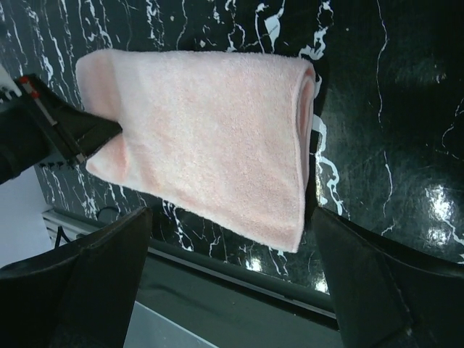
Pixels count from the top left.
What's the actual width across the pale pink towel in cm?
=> 17.9
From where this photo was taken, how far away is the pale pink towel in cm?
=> 29.1
